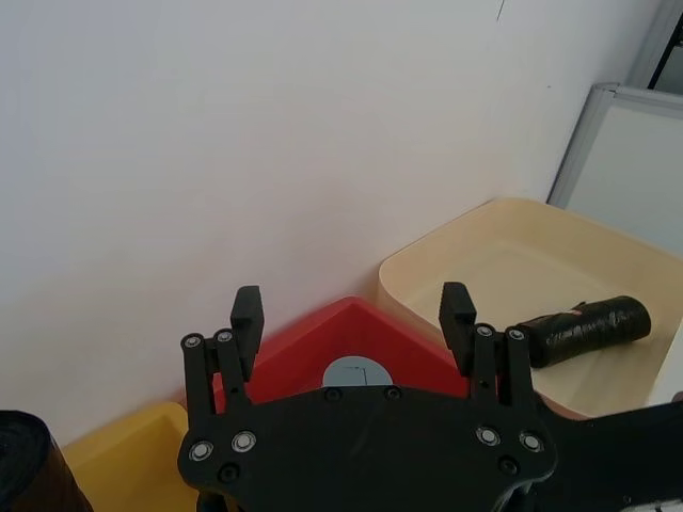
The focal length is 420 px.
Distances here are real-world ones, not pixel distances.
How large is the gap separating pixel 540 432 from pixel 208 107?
0.20 m

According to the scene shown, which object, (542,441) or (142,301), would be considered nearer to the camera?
(542,441)

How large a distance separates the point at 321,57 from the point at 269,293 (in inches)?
6.55

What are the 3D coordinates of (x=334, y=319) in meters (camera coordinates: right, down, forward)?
(-0.005, 0.056, 0.377)

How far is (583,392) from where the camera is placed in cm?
42.3

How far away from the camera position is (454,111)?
404 mm

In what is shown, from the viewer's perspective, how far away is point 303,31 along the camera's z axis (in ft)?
0.78

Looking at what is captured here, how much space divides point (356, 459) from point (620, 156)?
0.69m

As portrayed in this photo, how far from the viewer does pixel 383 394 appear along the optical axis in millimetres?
127

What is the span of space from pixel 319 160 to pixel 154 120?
0.13 m

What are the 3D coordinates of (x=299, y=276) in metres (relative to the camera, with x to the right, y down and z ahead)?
(-0.033, 0.016, 0.336)

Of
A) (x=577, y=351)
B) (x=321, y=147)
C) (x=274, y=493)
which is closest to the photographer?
(x=274, y=493)

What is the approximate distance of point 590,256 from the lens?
60.1cm

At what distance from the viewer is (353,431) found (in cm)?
11.6

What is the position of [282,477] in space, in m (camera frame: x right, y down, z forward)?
(-0.014, 0.055, 0.104)

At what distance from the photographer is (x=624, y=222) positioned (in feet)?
2.12

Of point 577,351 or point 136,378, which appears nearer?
point 136,378

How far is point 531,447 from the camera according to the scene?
0.11 m

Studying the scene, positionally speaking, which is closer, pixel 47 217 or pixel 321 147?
pixel 47 217

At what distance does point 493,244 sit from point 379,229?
325mm

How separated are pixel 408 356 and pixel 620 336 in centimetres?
28.2

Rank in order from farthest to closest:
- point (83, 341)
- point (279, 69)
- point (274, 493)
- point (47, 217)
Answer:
1. point (279, 69)
2. point (83, 341)
3. point (47, 217)
4. point (274, 493)

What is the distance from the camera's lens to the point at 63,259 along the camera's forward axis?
18.4 cm
